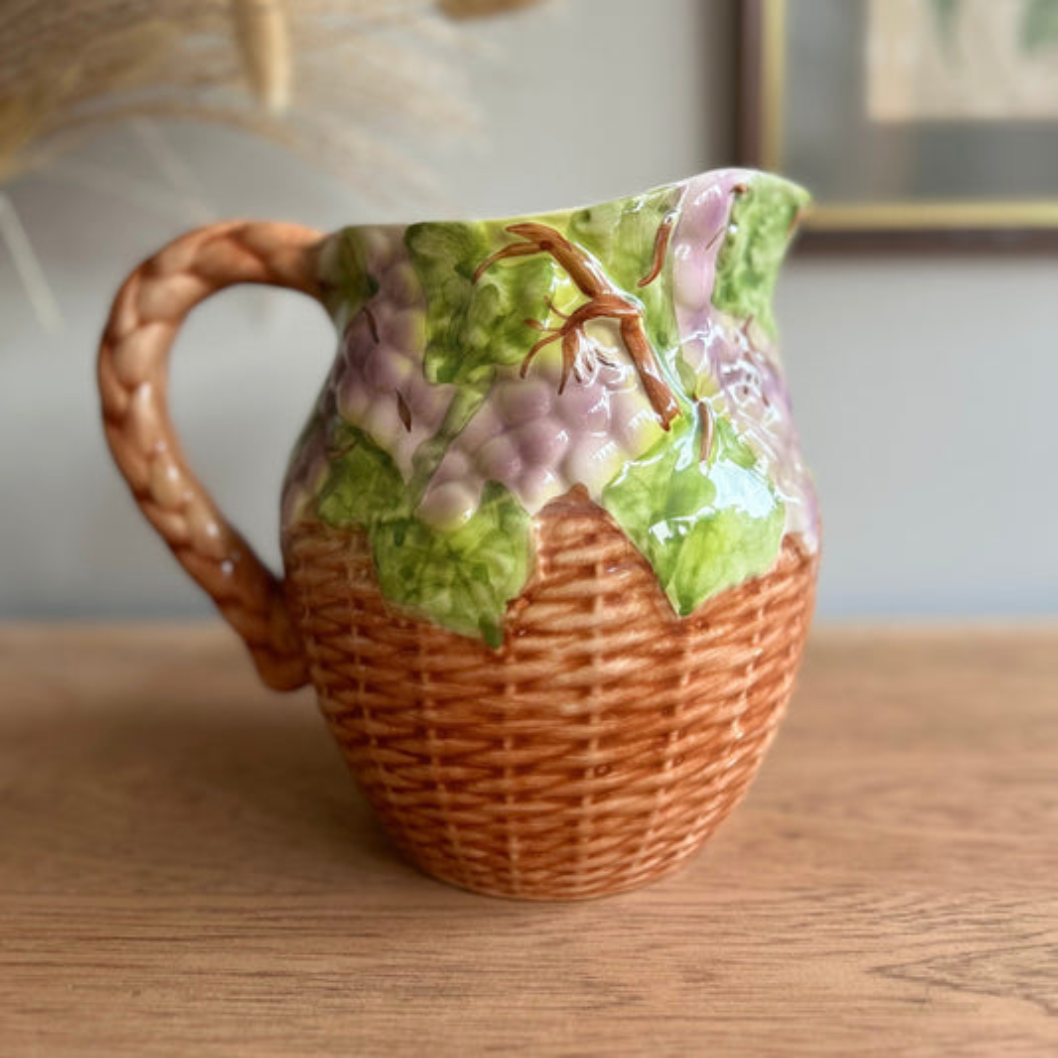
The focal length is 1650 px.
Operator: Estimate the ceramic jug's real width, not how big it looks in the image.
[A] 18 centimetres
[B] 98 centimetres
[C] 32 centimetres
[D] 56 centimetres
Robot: A
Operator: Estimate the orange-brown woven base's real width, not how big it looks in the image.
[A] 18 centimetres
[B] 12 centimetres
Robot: B
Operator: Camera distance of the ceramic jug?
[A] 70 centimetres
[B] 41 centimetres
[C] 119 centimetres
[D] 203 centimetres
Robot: B
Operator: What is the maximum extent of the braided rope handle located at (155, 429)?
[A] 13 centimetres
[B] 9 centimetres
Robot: A
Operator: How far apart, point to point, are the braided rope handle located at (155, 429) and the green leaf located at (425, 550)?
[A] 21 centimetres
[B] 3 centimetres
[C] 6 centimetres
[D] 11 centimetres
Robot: D
